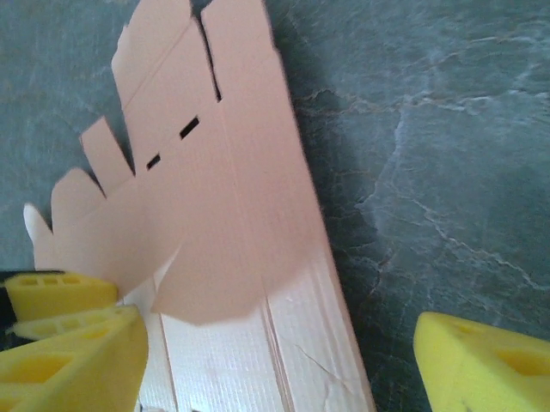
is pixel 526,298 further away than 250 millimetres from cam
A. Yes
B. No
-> B
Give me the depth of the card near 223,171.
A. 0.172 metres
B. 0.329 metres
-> A
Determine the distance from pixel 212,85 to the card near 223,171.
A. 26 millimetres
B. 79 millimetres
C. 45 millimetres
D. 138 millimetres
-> C
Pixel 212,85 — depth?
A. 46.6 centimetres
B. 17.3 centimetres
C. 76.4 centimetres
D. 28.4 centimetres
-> B
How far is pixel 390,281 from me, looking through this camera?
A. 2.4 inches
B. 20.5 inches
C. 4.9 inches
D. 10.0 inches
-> C
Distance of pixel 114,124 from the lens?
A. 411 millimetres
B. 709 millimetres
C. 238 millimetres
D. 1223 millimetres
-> C
